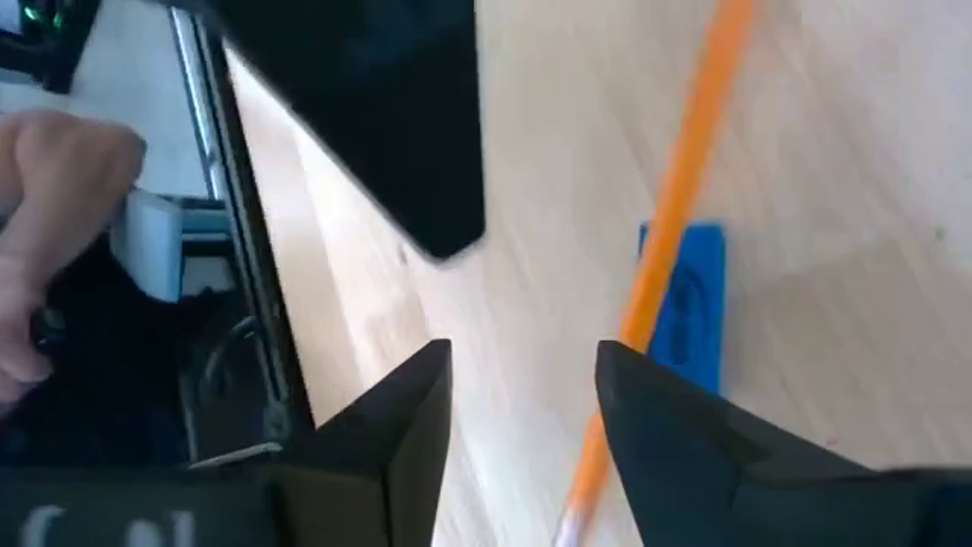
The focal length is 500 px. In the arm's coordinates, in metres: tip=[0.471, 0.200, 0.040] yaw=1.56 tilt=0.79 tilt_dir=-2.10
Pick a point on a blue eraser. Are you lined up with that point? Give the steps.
Blue eraser: pixel (699, 310)
Going straight down, the gripper lands at: (624, 335)
Error right in the image ≈ 0.022 m
Error up in the image ≈ 0.008 m
Image right, in the arm's axes = (cos(yaw), sin(yaw)) = (cos(1.56), sin(1.56)) = (0.011, 1.000)
Image up, in the arm's axes = (-sin(yaw), cos(yaw)) = (-1.000, 0.011)
Move = error right × image right + error up × image up = 0.022 × (0.011, 1.000) + 0.008 × (-1.000, 0.011) = (-0.008, 0.022) m
Target = tip + move = (0.471, 0.200) + (-0.008, 0.022) = (0.463, 0.222) m
Distance to move = √((-0.008)² + 0.022²) = 0.023 m
Lined up (within 0.02 m)? 0.023 ≥ 0.02, so no
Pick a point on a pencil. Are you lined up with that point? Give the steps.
Pencil: pixel (682, 180)
Going straight down, the gripper lands at: (624, 335)
Error right in the image ≈ 0.018 m
Error up in the image ≈ 0.042 m
Image right, in the arm's axes = (cos(yaw), sin(yaw)) = (cos(1.56), sin(1.56)) = (0.011, 1.000)
Image up, in the arm's axes = (-sin(yaw), cos(yaw)) = (-1.000, 0.011)
Move = error right × image right + error up × image up = 0.018 × (0.011, 1.000) + 0.042 × (-1.000, 0.011) = (-0.042, 0.018) m
Target = tip + move = (0.471, 0.200) + (-0.042, 0.018) = (0.429, 0.218) m
Distance to move = √((-0.042)² + 0.018²) = 0.046 m
Lined up (within 0.02 m)? 0.046 ≥ 0.02, so no
